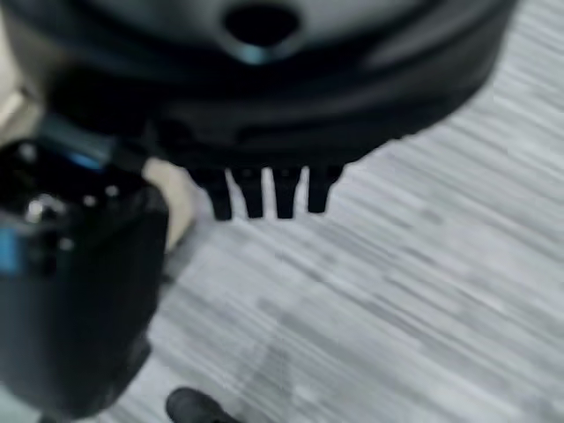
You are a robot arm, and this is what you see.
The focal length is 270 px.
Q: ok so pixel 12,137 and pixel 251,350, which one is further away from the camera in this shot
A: pixel 251,350
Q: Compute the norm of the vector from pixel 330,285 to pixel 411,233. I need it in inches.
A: 9.3
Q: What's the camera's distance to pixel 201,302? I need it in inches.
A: 22.0
